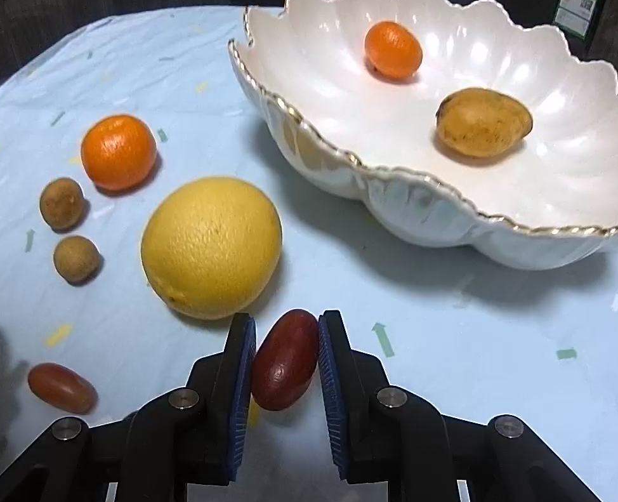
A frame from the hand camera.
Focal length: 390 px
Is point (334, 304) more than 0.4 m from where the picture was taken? No
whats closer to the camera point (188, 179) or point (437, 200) Point (437, 200)
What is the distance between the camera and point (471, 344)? Approximately 0.156 m
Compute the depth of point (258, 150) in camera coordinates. Approximately 0.229 m
